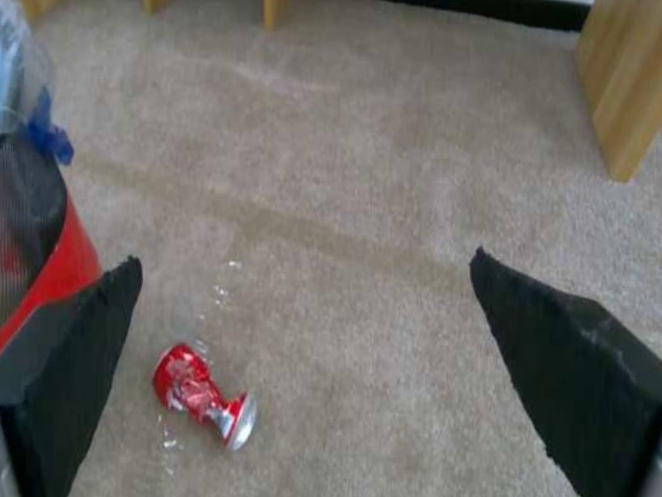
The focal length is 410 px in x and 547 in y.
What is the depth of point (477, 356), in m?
0.51
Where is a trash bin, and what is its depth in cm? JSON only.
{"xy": [56, 260], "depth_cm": 34.0}
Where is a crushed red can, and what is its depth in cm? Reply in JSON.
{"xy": [202, 395], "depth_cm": 44.3}
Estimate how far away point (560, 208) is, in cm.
65.9
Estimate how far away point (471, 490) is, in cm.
42.7
